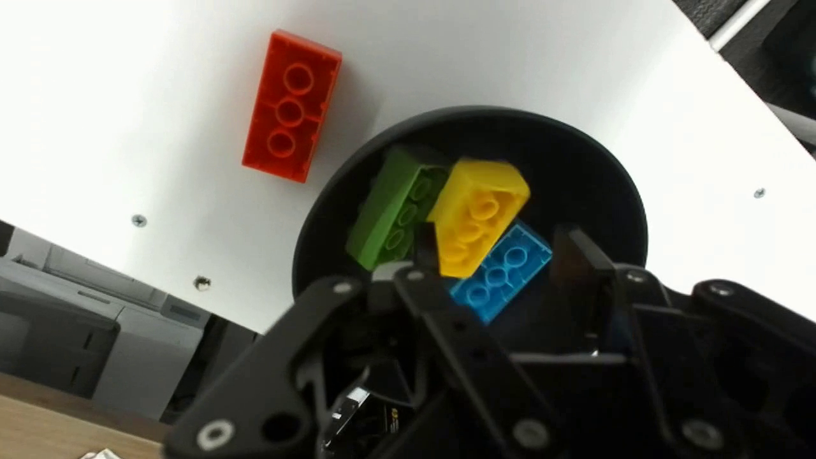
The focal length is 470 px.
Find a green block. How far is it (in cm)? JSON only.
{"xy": [412, 176], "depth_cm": 20.4}
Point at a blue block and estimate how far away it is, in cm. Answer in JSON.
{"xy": [519, 255], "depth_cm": 24.8}
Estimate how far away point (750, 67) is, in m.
1.12
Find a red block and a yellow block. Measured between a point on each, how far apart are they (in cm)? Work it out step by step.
Red block: pixel (301, 65), depth ≈ 21.0 cm
Yellow block: pixel (486, 192), depth ≈ 19.5 cm
Gap in the image plane ≈ 9.9 cm
Depth gap = 21.0 - 19.5 = 1.5 cm
Total distance = √(gap in the image plane² + depth gap²) = √(9.9² + 1.5²) = 10.0 cm
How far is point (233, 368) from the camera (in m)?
0.09
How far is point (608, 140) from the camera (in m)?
0.27
